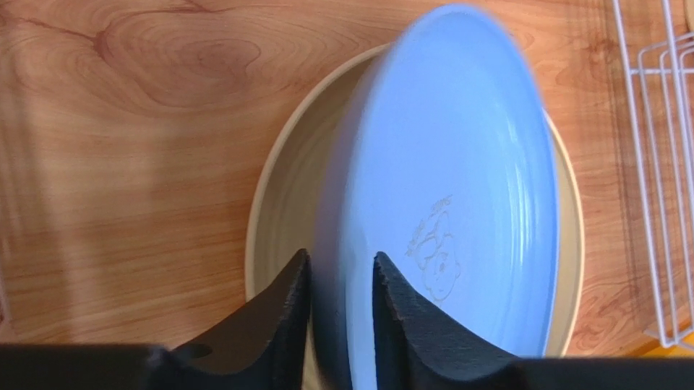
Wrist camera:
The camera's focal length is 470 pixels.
[request] does the point at (685, 343) exceed 70cm in distance from the camera
[reply] No.
[request] the point at (619, 222) or the cream plate at (283, 198) nearer to camera
[reply] Of the two, the point at (619, 222) and the cream plate at (283, 198), the one nearest the camera is the cream plate at (283, 198).
[request] Tell me the distance between the camera and the blue plate at (461, 186). (Unit: cm)
[reply] From the viewpoint of this photo, the blue plate at (461, 186) is 21.1cm away.
[request] Work out how far the point at (383, 155) is from the camera's viewpoint. (Unit: cm)
[reply] The depth of the point at (383, 155) is 17.2cm.
